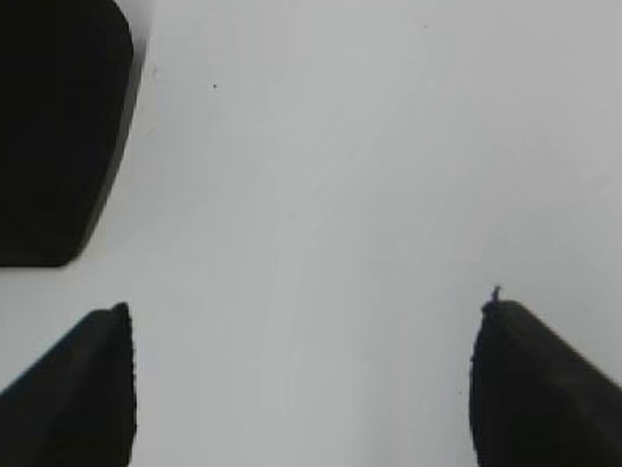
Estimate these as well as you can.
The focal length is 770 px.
Compute the depth of point (79, 88) in camera coordinates.
Options: 39.3 cm | 23.6 cm
=> 39.3 cm
Tell me the distance between the camera and point (570, 425).
Options: 0.8 cm | 8.5 cm | 3.9 cm | 1.8 cm
=> 8.5 cm
Is point (157, 390) at a shallower depth than point (473, 32)?
Options: No | Yes
=> Yes
what's the gap in depth from point (580, 214) to point (208, 153)
Options: 5.6 cm | 8.9 cm
=> 5.6 cm
Guess how far point (409, 165) is from the lens.
Options: 39.4 cm | 74.6 cm | 20.8 cm
=> 39.4 cm
